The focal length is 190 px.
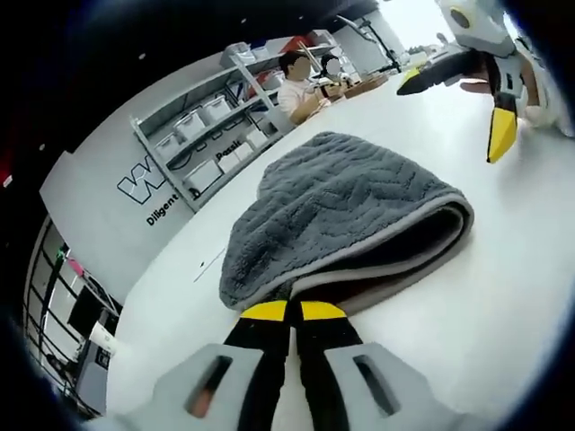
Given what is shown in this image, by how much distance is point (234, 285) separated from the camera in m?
0.141

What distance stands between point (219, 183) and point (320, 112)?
1327 mm

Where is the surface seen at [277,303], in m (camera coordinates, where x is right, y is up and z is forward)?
(-0.008, -0.051, 0.102)

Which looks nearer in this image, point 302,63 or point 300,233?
point 300,233

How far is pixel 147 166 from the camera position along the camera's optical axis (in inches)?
73.82

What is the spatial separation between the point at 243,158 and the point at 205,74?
171.4 centimetres

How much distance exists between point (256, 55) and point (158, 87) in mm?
1541

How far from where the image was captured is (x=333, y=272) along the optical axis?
9.9 cm

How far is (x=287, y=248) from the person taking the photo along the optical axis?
137mm

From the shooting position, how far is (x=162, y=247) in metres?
2.036

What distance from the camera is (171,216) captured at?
2117 mm

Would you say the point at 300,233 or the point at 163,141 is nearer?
the point at 300,233

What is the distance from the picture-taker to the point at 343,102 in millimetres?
979

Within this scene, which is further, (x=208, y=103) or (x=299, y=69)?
(x=208, y=103)

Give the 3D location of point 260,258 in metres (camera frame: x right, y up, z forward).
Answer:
(-0.024, -0.033, 0.143)

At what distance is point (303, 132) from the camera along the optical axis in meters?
0.799

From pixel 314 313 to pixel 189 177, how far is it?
2187 millimetres
